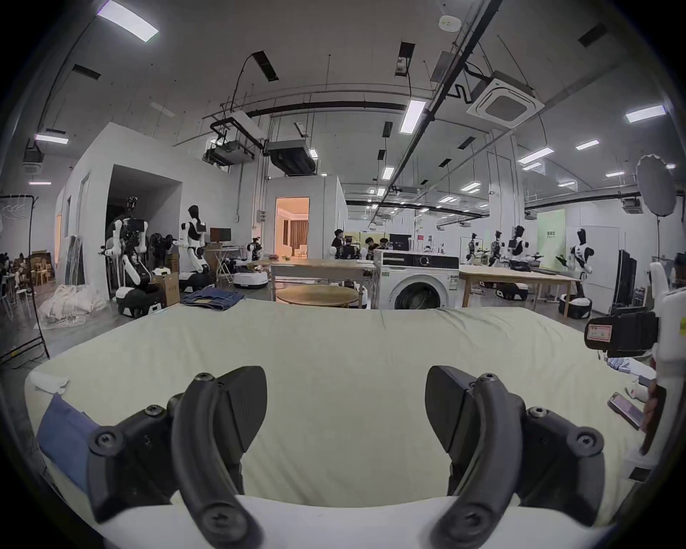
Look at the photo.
[request] Now find how far the spot at (500, 163) is from the spot at (249, 303). Measure in centimetres. Roughly is fine. Spell it out.
[reply] Seven hundred eighty-four centimetres
[request] Which is at less depth: the spot at (397, 282) or the spot at (299, 185)?
[reply] The spot at (397, 282)
[request] How far is the spot at (378, 130) from me, looking through this camera? Measure in centimetres. Roughly is fine. Spell it out.
[reply] Six hundred seventeen centimetres
